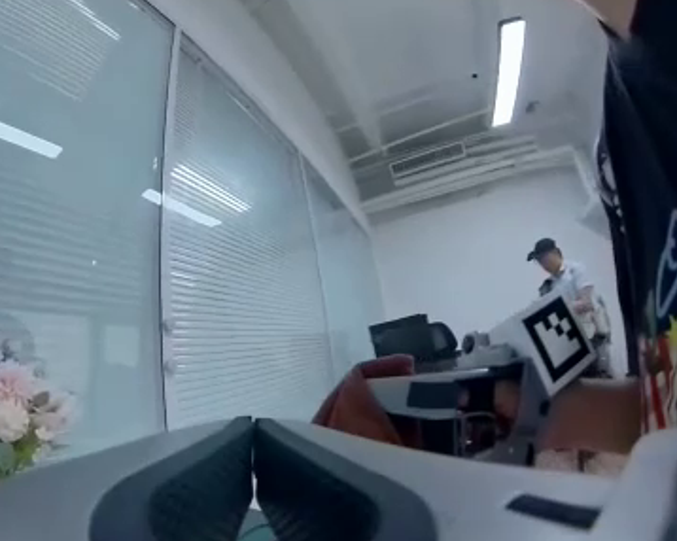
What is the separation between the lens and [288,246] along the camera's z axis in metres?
1.36

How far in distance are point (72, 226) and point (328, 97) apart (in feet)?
10.04

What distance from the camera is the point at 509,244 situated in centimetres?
349.0

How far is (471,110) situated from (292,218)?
3090mm

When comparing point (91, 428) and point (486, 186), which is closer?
point (91, 428)

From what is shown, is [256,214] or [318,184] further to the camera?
[318,184]

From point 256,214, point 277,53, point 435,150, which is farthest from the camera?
point 435,150

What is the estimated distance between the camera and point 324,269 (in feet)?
5.85

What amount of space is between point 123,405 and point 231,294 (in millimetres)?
479

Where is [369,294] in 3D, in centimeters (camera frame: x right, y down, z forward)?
(32.3, 24.1, 300.2)

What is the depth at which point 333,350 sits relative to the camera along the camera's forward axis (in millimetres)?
1635

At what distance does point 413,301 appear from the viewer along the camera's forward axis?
372.5cm

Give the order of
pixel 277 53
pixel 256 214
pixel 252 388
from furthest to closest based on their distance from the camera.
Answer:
1. pixel 277 53
2. pixel 256 214
3. pixel 252 388

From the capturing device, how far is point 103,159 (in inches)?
18.83

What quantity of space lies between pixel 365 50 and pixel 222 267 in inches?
103.59

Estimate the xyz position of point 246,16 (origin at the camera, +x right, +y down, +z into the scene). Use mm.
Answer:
(-561, -1980, 1695)

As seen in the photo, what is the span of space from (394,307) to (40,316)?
3.70 m

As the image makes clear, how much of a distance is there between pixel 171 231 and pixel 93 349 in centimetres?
36.8

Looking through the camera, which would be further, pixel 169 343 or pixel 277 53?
pixel 277 53

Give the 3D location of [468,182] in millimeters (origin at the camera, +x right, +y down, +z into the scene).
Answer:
(1640, -1071, 3543)

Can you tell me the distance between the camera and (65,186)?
1.255 ft

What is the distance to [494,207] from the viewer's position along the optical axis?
3.62 meters

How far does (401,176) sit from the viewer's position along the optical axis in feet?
12.23
